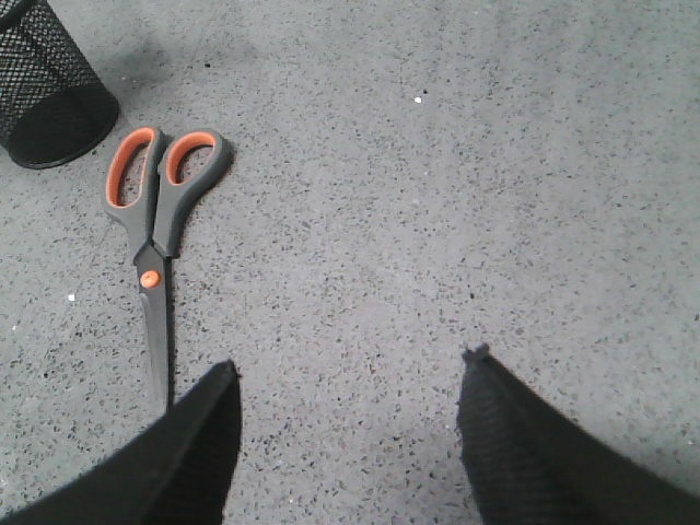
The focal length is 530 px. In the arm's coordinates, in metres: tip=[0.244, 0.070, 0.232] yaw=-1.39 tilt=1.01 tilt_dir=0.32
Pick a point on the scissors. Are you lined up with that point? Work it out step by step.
Scissors: at (154, 218)
Where the gripper would land if it went straight down: (423, 507)
Error right in the image ≈ -0.139 m
Error up in the image ≈ 0.162 m
Image right, in the arm's axes = (cos(yaw), sin(yaw)) = (cos(-1.39), sin(-1.39)) = (0.180, -0.984)
Image up, in the arm's axes = (-sin(yaw), cos(yaw)) = (0.984, 0.180)
Move = error right · image right + error up · image up = -0.139 · (0.180, -0.984) + 0.162 · (0.984, 0.180) = (0.134, 0.166) m
Goal = tip + move = (0.244, 0.070) + (0.134, 0.166) = (0.378, 0.236) m
Distance to move = √(0.134² + 0.166²) = 0.213 m
Lined up (within 0.02 m)? 0.213 ≥ 0.02, so no
